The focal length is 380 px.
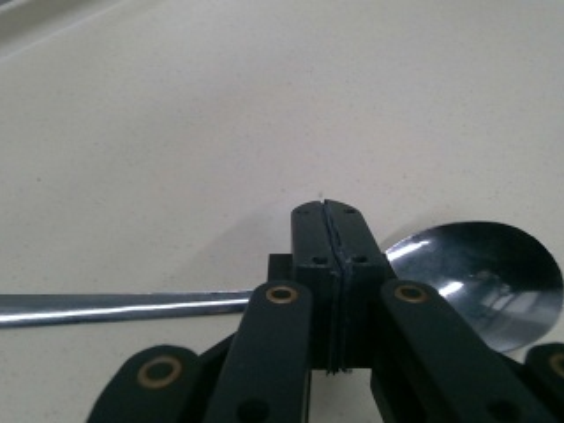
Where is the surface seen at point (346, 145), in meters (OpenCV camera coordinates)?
(0.023, -0.024, 0.137)

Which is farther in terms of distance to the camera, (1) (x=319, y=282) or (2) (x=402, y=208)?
(2) (x=402, y=208)

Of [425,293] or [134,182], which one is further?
[134,182]

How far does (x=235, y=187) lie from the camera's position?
0.127 m

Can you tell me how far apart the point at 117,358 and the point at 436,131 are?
0.130 metres

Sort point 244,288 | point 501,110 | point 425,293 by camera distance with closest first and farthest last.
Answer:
point 425,293
point 244,288
point 501,110

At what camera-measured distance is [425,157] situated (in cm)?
13.7

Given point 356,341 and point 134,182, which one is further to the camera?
point 134,182

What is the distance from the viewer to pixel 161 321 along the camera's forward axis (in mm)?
108

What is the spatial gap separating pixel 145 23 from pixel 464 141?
13.5 cm

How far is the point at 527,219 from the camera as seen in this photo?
0.128m

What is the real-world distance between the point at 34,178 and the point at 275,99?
0.285 feet

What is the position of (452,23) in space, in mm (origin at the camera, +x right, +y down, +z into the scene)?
(75, -83, 168)

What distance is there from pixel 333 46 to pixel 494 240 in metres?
0.102

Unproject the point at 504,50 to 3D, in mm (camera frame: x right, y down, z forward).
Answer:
(96, -69, 163)

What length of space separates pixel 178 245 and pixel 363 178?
0.214 feet

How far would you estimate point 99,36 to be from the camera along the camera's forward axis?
0.499 feet

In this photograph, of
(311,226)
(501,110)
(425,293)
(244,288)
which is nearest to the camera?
(425,293)

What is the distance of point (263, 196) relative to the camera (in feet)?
0.415

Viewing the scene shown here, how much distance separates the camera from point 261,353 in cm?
5.7

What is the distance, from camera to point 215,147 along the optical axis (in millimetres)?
133

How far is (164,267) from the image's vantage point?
114 mm

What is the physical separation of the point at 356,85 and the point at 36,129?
118 mm
